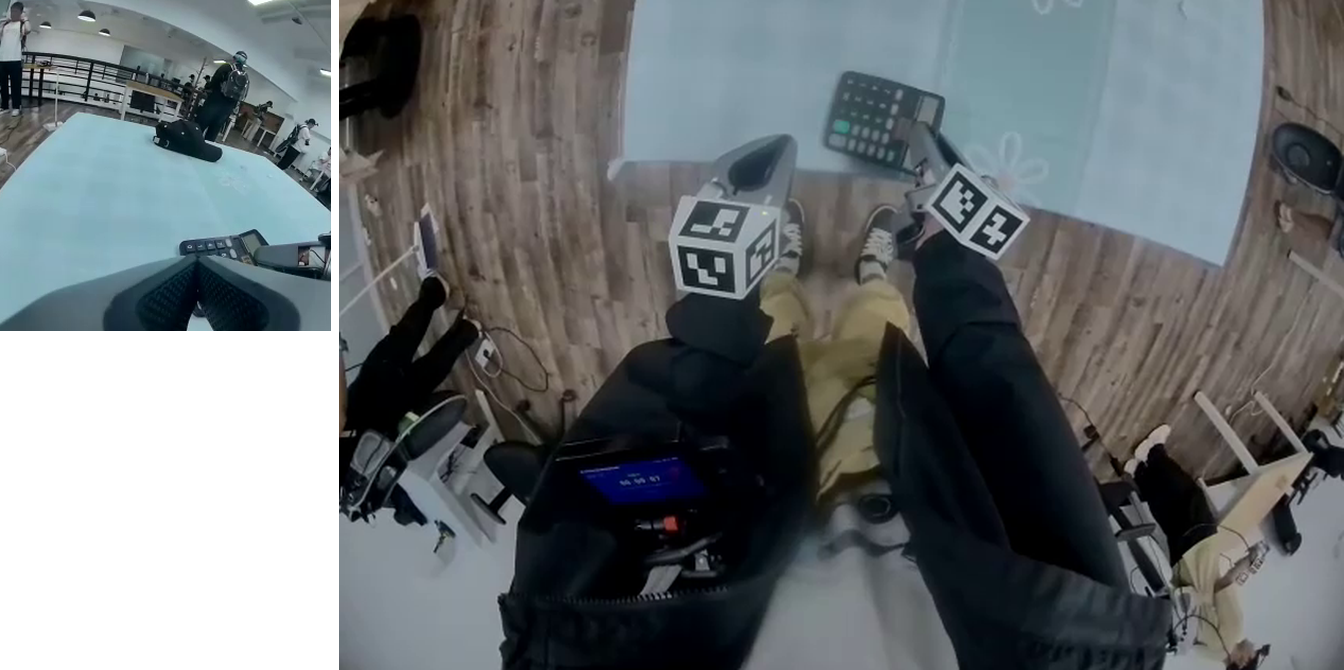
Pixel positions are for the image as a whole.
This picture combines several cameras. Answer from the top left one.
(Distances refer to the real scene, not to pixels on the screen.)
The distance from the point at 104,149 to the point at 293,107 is 626 centimeters.
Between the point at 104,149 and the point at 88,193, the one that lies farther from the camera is the point at 104,149.
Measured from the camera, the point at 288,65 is 351 centimeters away.
